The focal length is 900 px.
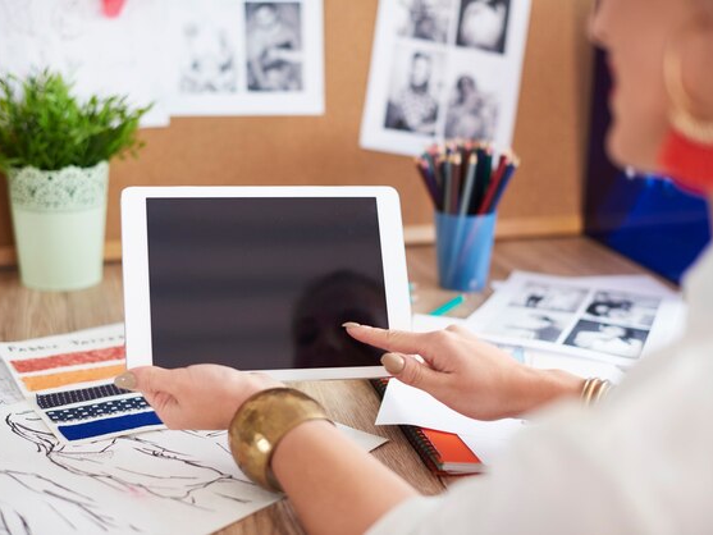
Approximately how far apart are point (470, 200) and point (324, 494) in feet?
1.91

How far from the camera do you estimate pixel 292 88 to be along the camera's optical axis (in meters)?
1.18

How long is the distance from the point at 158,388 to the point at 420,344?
8.5 inches

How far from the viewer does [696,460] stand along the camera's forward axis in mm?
390

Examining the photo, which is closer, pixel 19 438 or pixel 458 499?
pixel 458 499

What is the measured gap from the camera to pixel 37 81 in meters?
1.08

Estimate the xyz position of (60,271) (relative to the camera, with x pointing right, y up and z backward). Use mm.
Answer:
(-347, -5, -1051)

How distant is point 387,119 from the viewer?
4.03 ft

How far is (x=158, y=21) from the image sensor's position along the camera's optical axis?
1.11 meters

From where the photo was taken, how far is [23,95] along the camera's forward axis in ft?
3.52

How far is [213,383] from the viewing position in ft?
2.19

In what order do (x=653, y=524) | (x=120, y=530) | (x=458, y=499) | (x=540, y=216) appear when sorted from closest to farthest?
(x=653, y=524)
(x=458, y=499)
(x=120, y=530)
(x=540, y=216)

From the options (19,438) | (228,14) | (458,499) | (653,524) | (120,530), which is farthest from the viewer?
(228,14)

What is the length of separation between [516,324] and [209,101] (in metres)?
0.49

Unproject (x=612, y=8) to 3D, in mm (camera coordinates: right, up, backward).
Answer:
(141, 142, -496)

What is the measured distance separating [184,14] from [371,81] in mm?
260

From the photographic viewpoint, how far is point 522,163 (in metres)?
1.31

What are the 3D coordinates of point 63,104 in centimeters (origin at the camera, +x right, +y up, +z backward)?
(-33, 18, -100)

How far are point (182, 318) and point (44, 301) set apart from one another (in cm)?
35

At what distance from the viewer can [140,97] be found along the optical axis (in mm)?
1128

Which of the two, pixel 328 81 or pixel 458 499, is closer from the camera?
pixel 458 499

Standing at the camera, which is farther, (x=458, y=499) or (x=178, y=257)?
(x=178, y=257)

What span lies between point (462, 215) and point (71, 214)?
0.46 metres
